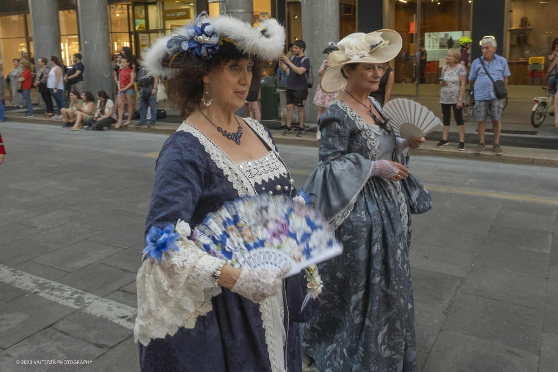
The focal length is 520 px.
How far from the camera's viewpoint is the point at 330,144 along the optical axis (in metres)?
2.87

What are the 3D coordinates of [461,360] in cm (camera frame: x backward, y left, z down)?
(-312, -110, 105)

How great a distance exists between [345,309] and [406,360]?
0.44 metres

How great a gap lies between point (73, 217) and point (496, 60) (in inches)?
279

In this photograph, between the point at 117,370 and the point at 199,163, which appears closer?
the point at 199,163

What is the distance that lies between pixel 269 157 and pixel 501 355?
6.84 ft

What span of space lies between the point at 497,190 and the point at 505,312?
353cm

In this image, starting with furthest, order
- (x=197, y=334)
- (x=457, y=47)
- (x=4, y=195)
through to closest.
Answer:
(x=457, y=47)
(x=4, y=195)
(x=197, y=334)

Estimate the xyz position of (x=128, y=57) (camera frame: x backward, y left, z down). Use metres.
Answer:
(-13.50, 3.93, -3.35)

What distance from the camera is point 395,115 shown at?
3.04 m

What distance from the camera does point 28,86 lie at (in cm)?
1634

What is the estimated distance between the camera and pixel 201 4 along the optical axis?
2023 centimetres

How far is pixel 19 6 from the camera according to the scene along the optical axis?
2520 centimetres

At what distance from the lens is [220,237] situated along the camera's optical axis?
1636 mm

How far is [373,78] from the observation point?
301 cm

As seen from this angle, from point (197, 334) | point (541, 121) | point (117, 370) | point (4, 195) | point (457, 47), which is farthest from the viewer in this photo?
point (457, 47)

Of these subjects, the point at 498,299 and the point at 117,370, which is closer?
the point at 117,370

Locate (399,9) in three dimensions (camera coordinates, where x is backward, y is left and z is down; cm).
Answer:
(-1697, -397, -582)

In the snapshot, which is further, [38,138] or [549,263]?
[38,138]

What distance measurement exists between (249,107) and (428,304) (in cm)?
851

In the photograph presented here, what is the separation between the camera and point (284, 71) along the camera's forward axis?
1176 centimetres

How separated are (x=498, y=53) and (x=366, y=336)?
14745mm

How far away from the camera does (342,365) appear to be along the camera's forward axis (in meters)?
2.87
